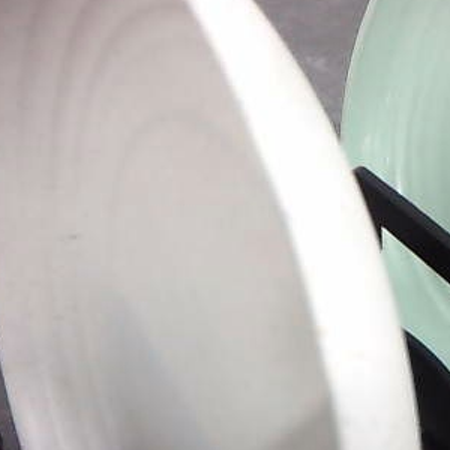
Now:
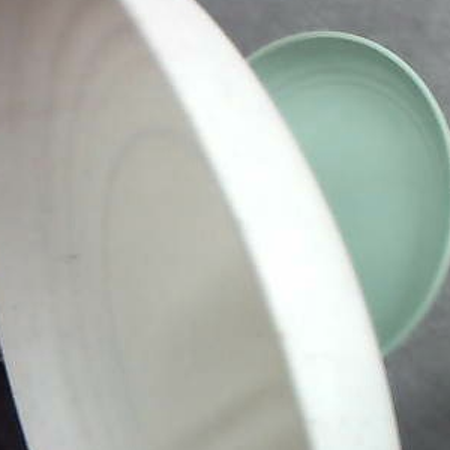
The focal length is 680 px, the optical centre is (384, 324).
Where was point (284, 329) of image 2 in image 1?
moved
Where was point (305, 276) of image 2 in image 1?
moved
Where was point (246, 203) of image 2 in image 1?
moved
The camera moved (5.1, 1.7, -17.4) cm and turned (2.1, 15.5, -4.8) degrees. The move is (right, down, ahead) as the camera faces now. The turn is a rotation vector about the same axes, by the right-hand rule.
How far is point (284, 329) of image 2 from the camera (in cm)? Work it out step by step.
In image 1: it moved, so can't triangulate
Depth by eye ~ 7.0 cm
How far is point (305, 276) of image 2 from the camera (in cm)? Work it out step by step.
In image 1: it moved, so can't triangulate
Depth by eye ~ 7.3 cm
